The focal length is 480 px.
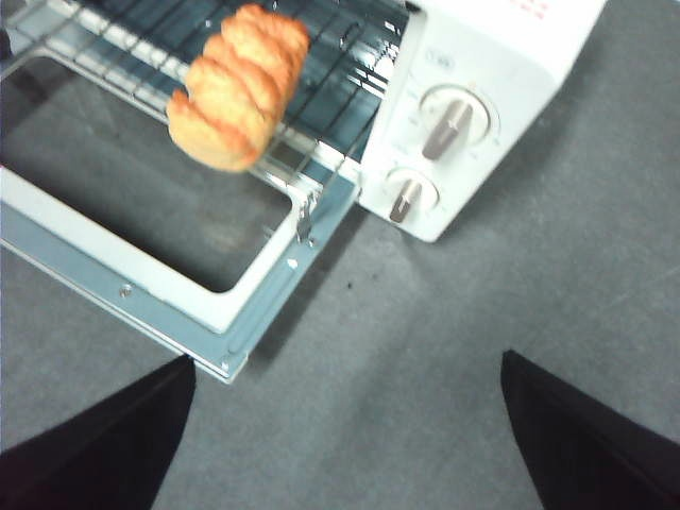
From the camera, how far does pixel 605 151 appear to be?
1.508ft

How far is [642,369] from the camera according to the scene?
37.8cm

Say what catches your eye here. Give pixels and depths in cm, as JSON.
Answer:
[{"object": "bread", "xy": [239, 86], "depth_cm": 27.1}]

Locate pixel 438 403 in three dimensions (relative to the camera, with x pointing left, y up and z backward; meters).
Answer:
(-0.064, -0.107, -0.343)

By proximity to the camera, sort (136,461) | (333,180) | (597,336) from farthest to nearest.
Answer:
(597,336) > (333,180) > (136,461)

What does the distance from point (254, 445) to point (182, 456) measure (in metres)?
0.04

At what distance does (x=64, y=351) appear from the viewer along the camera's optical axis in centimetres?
31.9

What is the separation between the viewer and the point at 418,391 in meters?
0.34

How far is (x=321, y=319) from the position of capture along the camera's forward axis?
0.35 m

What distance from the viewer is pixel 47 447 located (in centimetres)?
7.8

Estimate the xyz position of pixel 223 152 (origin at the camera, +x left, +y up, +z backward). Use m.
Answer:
(0.070, 0.057, -0.270)

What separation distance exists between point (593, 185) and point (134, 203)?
0.40 meters

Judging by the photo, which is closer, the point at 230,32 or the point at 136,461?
the point at 136,461

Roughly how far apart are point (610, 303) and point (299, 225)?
266 mm

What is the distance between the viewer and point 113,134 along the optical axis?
385mm

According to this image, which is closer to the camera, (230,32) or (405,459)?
(230,32)

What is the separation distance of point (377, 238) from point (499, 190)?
123 millimetres

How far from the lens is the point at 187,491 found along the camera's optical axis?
0.976 feet
